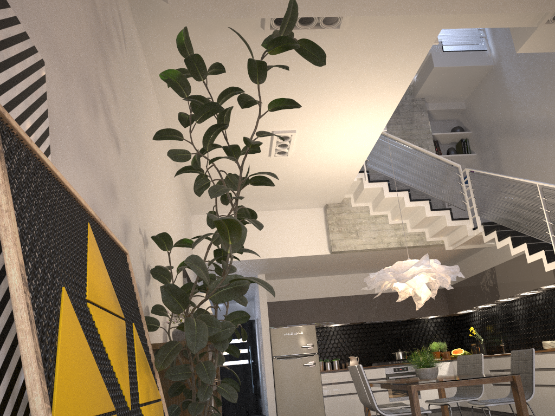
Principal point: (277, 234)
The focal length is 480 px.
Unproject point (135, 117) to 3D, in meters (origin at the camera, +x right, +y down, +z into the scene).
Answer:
(-1.01, -0.83, 3.41)

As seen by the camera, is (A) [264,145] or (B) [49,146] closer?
(B) [49,146]

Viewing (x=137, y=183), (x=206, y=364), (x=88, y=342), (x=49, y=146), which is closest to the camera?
(x=88, y=342)

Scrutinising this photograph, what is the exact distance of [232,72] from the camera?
434 centimetres

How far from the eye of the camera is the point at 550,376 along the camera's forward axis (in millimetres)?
6058

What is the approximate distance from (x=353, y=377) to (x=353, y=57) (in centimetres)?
337

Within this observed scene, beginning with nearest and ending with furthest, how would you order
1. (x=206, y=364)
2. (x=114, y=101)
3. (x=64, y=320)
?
(x=64, y=320)
(x=206, y=364)
(x=114, y=101)

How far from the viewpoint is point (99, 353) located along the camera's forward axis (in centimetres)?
147

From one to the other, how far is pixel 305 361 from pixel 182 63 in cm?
594

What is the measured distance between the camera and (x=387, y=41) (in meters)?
4.12

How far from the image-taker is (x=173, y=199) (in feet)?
17.9

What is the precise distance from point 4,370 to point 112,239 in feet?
4.09

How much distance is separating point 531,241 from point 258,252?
3.97 m

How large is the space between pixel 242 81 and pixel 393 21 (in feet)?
4.70

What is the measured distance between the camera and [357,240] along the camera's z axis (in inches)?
309

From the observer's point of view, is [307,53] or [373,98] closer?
[307,53]

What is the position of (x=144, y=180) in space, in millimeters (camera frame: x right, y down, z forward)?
(-1004, -410, 3620)

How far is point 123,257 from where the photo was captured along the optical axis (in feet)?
7.97

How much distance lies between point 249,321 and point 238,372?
4.15 feet

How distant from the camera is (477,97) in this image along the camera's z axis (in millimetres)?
8514

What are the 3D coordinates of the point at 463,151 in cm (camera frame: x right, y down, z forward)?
(343, -153, 887)

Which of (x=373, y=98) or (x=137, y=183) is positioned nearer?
(x=137, y=183)

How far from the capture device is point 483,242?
7.83 metres
